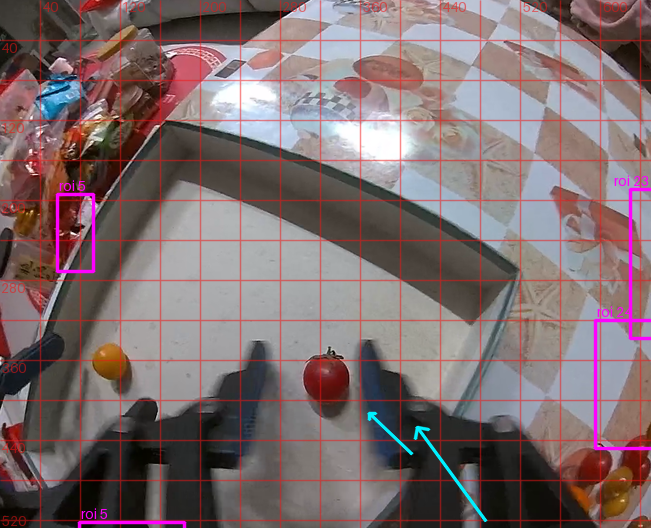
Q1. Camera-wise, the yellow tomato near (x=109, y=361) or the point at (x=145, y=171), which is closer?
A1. Should be the yellow tomato near (x=109, y=361).

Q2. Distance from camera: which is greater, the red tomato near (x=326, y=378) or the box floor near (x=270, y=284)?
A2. Probably the box floor.

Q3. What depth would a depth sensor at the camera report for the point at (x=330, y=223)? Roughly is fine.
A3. Estimated at 15 cm.

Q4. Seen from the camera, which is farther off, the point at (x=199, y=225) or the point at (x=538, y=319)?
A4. It would be the point at (x=199, y=225).

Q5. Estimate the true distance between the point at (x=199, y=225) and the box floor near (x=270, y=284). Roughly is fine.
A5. The distance is about 6 cm.

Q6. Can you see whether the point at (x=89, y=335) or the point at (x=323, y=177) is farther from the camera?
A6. The point at (x=89, y=335) is further.

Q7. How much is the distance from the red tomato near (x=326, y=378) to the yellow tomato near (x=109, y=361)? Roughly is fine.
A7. approx 12 cm

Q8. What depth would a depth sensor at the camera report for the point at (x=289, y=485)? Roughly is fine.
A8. Roughly 11 cm.

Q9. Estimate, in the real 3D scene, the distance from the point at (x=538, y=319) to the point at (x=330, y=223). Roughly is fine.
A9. They're about 12 cm apart.

